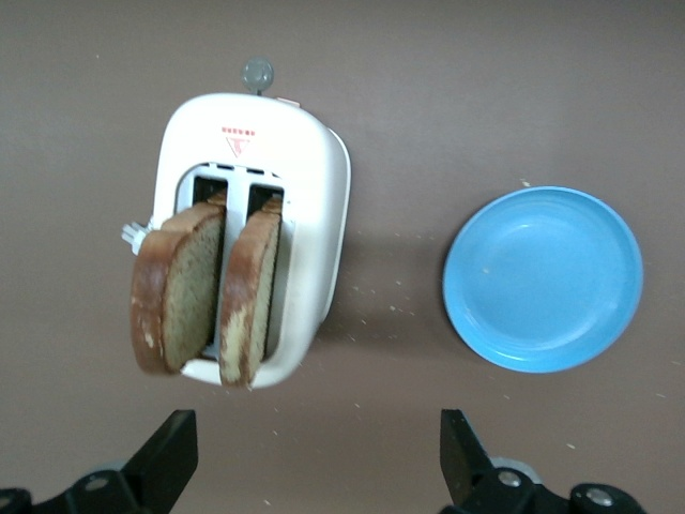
Can you estimate how wide the blue plate actually is, in m? Answer: 0.197 meters
Does the toaster or the brown crusted bread slice seen at column 248, row 281 sit farther from the camera? Answer: the toaster
